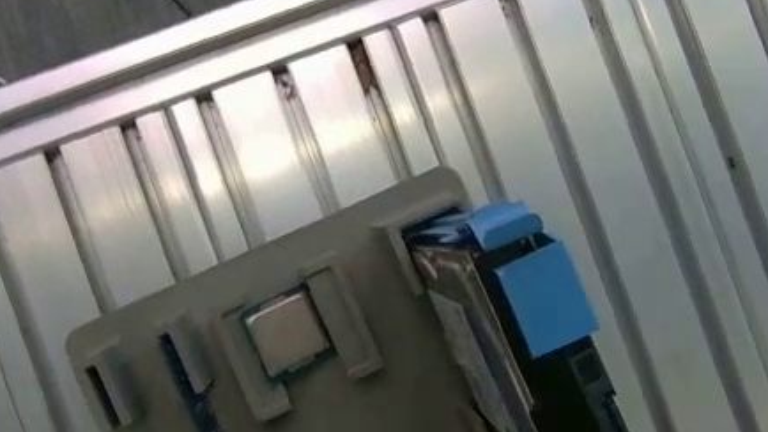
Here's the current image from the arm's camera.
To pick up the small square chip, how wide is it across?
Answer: 3.2 cm.
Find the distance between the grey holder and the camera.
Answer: 33.5 cm.
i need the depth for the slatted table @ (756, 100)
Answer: 35.4 cm.
